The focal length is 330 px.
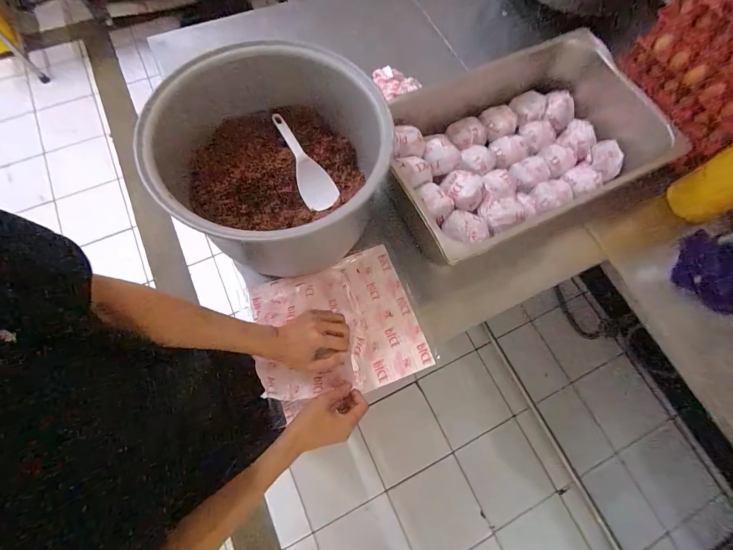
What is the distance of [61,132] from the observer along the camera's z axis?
1827 millimetres

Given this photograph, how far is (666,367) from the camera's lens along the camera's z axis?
4.382 feet

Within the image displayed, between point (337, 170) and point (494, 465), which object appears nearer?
point (337, 170)

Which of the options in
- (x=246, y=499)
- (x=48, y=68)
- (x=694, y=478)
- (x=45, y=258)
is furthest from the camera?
(x=48, y=68)

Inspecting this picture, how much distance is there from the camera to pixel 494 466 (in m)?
1.327

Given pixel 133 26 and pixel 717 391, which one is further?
pixel 133 26

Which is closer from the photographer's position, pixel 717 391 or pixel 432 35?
pixel 717 391

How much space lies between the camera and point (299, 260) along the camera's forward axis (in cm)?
62.2

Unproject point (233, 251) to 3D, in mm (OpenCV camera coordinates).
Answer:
(-239, -41, 591)

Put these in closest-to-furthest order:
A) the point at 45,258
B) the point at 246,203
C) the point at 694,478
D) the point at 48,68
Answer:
the point at 45,258 < the point at 246,203 < the point at 694,478 < the point at 48,68

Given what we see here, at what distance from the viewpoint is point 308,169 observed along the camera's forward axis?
0.609 m

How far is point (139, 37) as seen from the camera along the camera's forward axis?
1.985 meters

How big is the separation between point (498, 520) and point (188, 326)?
140.4 centimetres

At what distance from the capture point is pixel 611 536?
1230mm

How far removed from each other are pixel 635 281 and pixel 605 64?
1.628 ft

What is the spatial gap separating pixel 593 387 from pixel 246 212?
62.07 inches

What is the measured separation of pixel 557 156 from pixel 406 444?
1132mm

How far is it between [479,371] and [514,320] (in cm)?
29.7

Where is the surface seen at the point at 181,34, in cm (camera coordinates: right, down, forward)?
(-48.8, -63.5, 86.8)

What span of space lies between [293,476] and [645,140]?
5.111ft

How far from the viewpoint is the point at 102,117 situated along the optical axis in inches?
72.57

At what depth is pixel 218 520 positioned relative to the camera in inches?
15.49

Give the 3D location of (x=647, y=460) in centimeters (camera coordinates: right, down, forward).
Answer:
(111.2, 73.7, 130.3)
